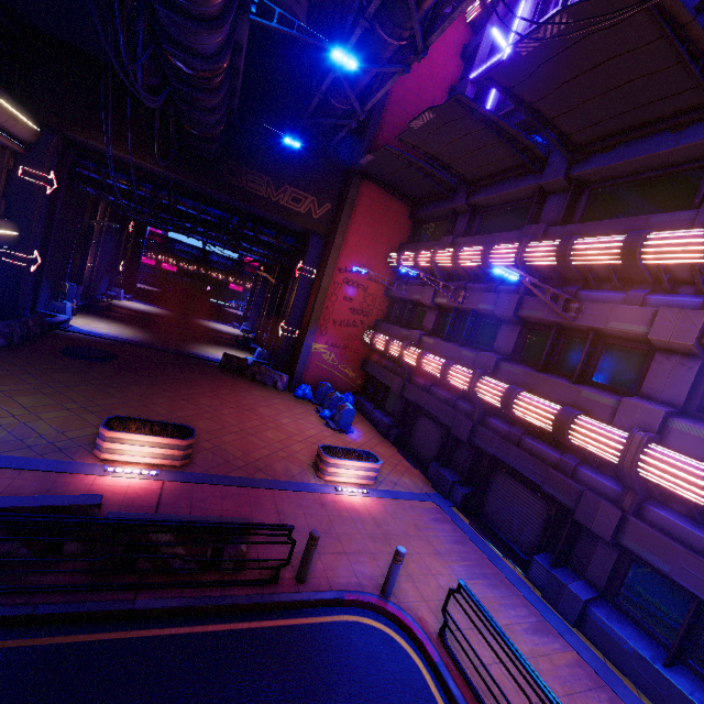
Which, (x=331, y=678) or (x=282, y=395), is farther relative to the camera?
(x=282, y=395)

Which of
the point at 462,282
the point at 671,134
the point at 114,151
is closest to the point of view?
the point at 671,134

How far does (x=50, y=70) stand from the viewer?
15328 mm

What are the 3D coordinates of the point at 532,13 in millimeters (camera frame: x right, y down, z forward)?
(7811, -14602, 15195)

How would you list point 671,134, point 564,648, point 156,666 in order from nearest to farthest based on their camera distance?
point 156,666 → point 564,648 → point 671,134

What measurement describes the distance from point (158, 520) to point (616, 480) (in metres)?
10.1

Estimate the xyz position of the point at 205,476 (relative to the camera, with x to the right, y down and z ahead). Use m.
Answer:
(-3.98, 3.38, 9.53)

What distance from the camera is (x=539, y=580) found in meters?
9.26

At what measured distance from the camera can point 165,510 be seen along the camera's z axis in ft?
25.8

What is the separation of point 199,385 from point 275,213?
10192mm

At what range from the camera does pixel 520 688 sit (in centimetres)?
527

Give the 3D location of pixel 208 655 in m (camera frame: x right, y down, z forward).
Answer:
(-2.20, 4.65, 5.40)

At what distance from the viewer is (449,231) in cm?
1730

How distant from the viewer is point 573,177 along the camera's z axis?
37.4 feet

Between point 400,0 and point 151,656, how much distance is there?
15.8 metres

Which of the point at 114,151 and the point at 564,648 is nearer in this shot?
the point at 564,648

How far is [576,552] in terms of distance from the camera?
9.00 meters

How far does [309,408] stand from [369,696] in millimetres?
13251

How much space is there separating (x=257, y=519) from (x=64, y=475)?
14.6ft

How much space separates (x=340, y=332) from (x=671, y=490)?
15.8 metres

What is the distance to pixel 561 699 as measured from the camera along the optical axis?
20.7 ft

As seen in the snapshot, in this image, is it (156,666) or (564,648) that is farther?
(564,648)

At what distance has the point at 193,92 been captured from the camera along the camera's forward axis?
10.9m
